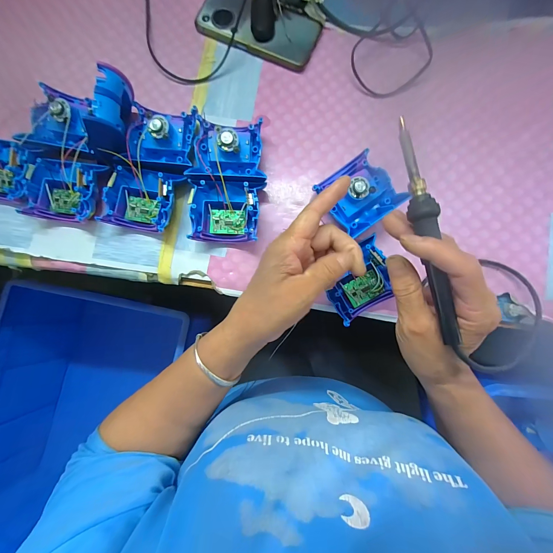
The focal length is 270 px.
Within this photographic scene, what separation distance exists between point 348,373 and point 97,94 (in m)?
0.49

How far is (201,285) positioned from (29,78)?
0.37 metres

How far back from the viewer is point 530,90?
0.34 metres

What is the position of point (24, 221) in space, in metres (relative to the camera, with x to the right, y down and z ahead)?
(-0.334, -0.073, 0.357)

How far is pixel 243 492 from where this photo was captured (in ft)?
0.62

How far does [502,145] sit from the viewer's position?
0.34 m

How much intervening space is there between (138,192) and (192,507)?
1.077 ft

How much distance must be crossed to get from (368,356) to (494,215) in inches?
10.19

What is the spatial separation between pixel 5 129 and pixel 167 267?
286mm

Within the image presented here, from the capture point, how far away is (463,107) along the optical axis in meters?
0.36

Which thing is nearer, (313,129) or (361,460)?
(361,460)

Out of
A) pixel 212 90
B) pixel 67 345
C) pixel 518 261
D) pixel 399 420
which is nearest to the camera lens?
pixel 399 420

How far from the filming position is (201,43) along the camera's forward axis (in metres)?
0.38

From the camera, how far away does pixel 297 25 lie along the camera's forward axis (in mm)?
374

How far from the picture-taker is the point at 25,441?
0.67 metres

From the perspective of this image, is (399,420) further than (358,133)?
No

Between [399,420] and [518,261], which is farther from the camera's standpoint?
[518,261]

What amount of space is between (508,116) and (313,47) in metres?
0.27

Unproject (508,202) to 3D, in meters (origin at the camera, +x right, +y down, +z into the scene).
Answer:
(0.287, -0.091, 0.334)

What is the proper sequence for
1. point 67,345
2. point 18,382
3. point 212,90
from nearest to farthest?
point 212,90
point 18,382
point 67,345

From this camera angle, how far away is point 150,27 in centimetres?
38.0

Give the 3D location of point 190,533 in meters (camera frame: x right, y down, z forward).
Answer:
(-0.053, 0.157, 0.165)

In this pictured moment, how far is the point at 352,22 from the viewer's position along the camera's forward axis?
367 mm
